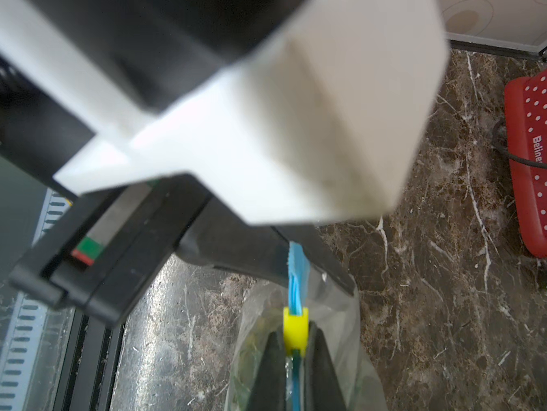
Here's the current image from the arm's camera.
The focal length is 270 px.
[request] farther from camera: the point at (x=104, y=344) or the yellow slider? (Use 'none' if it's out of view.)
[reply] The farther one is the point at (x=104, y=344).
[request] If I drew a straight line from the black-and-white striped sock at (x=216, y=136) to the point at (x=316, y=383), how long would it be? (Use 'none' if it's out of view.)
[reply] none
